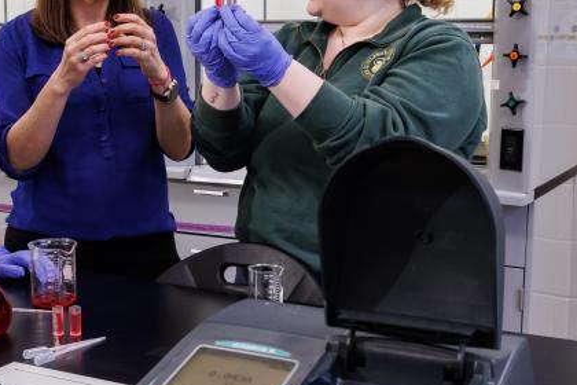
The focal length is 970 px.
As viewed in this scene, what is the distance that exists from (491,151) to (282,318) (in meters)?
2.01

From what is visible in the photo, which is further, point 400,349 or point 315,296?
point 315,296

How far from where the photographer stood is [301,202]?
5.89 ft

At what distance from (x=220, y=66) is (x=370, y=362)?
3.37 feet

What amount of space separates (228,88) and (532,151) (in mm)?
1236

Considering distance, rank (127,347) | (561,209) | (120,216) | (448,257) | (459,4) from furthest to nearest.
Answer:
(459,4), (561,209), (120,216), (127,347), (448,257)

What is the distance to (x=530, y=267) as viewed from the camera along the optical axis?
9.37 feet

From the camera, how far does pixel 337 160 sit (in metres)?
1.71

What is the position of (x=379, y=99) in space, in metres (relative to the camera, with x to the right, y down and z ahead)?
(0.16, -0.16, 1.73)

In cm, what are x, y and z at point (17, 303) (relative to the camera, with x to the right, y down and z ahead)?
(-44, 18, 154)

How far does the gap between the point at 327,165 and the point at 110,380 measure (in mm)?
710

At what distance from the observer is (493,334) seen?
2.55ft

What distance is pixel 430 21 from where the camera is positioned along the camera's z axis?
1848mm

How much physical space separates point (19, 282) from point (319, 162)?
59 centimetres

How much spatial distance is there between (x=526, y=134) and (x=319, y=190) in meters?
1.14

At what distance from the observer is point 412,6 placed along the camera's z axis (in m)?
1.90

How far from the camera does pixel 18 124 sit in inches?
75.8

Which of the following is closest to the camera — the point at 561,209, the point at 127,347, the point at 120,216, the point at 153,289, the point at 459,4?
the point at 127,347

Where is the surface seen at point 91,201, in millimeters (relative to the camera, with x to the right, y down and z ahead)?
(-412, 19, 1996)

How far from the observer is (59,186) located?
6.58ft

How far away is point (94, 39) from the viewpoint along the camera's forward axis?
69.9 inches

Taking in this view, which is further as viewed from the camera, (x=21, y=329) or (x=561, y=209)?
(x=561, y=209)

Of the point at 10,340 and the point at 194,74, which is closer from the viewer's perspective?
the point at 10,340
